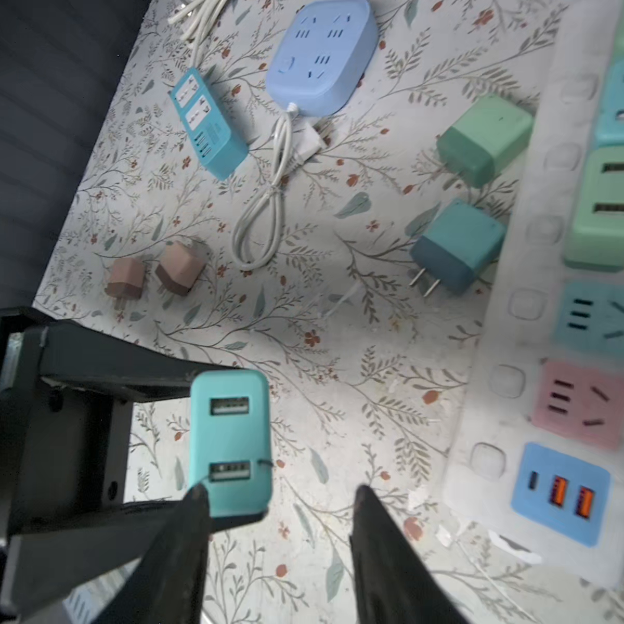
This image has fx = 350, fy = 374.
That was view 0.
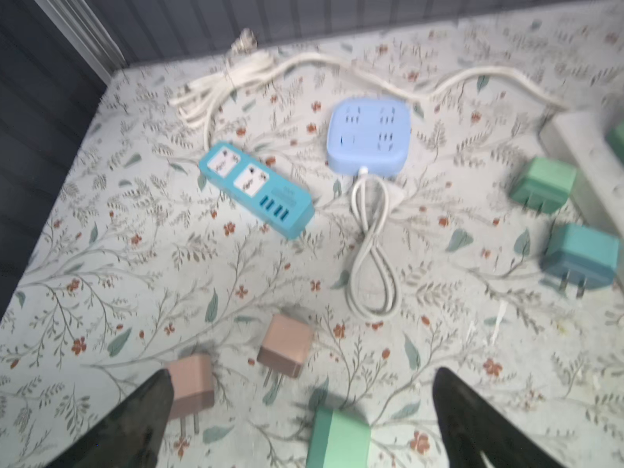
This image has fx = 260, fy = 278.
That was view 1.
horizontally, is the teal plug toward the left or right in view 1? Right
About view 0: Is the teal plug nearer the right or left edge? Right
